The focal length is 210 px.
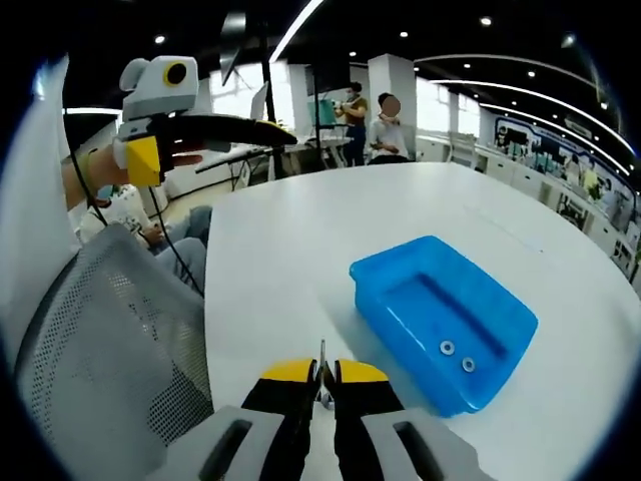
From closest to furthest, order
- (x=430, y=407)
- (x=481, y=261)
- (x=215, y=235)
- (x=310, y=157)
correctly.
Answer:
(x=430, y=407) → (x=481, y=261) → (x=215, y=235) → (x=310, y=157)

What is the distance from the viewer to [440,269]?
0.729 feet

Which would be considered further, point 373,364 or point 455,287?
point 455,287

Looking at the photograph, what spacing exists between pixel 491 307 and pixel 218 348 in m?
0.280

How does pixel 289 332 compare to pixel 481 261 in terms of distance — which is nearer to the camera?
pixel 289 332

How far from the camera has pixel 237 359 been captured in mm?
175

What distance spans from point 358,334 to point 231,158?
69.8 centimetres

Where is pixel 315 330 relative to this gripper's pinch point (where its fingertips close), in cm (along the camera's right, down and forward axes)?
(-1.2, 1.2, 7.6)

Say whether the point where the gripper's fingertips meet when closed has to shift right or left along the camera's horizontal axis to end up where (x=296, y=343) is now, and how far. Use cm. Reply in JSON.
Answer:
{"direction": "left", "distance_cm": 2.9}

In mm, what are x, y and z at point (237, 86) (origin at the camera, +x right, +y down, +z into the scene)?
(-1619, -3194, 2811)

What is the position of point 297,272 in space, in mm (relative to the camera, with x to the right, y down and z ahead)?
(-33, 22, 276)

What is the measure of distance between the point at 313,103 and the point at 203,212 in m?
1.424

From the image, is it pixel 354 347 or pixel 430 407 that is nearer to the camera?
pixel 430 407

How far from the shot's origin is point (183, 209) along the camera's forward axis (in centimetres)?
281.7

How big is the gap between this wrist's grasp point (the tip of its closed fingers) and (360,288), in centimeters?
7.7

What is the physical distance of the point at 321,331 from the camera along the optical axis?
0.200m

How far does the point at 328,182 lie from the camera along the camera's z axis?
585mm

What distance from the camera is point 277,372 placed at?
0.269 ft

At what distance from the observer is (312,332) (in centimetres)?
20.0

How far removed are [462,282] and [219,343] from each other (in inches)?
10.48

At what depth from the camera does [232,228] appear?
394mm

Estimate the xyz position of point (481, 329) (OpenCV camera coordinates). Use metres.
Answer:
(0.166, 0.077, 0.168)

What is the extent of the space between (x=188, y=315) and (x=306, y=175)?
58.7 centimetres

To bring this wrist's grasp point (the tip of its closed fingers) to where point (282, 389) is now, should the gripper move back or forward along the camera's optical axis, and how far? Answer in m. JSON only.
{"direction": "back", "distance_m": 0.057}

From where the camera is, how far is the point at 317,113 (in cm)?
152.4

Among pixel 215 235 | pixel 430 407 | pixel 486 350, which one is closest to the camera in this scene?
pixel 430 407

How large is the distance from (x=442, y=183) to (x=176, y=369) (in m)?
0.757
